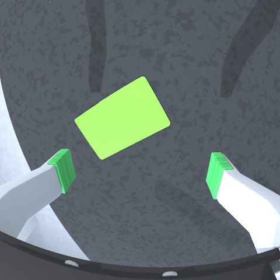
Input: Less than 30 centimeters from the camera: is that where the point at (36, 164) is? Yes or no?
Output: Yes
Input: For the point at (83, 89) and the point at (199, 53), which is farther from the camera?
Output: The point at (83, 89)
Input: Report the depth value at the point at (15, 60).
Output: 14.7 centimeters
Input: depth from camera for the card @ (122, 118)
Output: 16.3 centimeters
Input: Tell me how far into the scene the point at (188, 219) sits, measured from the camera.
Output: 20.8 centimeters
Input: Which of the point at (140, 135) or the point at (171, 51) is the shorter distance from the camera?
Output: The point at (171, 51)
